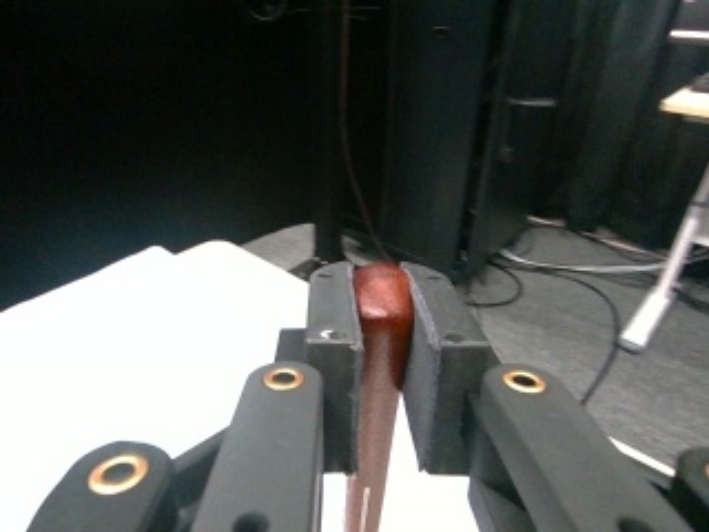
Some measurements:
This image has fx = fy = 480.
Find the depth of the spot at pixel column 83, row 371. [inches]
17.3 in.

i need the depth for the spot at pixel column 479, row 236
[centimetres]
166.3 cm.

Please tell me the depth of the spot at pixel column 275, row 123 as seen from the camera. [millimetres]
1434 mm.

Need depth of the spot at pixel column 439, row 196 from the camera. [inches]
61.5 in.

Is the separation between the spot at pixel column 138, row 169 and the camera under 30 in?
No.

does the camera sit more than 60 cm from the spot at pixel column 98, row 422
No.

